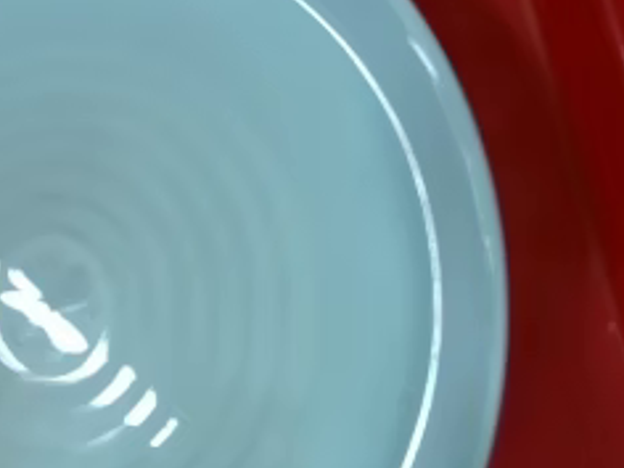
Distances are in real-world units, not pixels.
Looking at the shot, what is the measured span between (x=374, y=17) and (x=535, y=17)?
1.18 inches

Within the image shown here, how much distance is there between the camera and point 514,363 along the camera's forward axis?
153mm

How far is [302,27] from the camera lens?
0.162 meters

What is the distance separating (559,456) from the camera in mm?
150

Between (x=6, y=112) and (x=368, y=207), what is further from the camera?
(x=6, y=112)

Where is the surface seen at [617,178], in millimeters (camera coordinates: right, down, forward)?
(51, -9, 145)

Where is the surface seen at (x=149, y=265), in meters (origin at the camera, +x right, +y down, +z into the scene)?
(-0.033, 0.006, 0.172)

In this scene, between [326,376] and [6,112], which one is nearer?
[326,376]

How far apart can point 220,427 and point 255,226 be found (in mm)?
39

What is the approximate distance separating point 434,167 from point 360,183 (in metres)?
0.016

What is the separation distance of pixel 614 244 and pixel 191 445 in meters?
0.087

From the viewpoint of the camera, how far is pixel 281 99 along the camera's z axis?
16.5 centimetres

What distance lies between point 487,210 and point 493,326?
1.9 cm

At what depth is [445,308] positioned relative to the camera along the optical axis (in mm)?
151

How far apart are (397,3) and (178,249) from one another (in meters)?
0.064

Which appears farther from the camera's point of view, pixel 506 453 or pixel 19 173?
pixel 19 173

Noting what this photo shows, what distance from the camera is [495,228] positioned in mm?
141

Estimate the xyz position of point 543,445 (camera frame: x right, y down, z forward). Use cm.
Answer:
(4.0, 3.7, 15.1)

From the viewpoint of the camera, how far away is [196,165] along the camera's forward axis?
17.0 centimetres

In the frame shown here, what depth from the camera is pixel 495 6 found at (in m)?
0.159

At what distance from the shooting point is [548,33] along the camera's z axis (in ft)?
0.507
